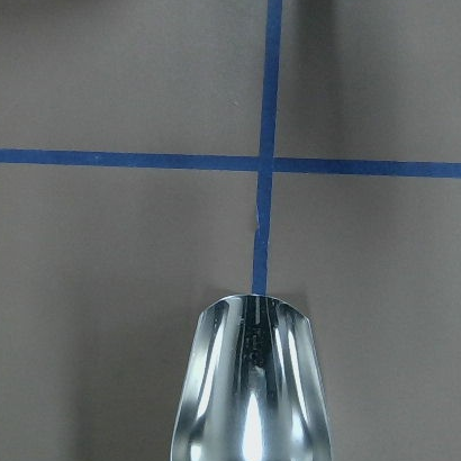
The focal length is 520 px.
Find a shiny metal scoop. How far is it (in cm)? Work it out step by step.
Position in the image: (252, 422)
Opposite edges: (178, 412), (326, 412)
Size in the image = 326 - 178 = 148 px
Physical size ≈ 9.4 cm
Depth = focal length * physical size / size in the image = 520 * 9.4 / 148 = 33.0 cm
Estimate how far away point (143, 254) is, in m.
0.364
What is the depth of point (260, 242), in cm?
35.6
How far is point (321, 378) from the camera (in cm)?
34.3
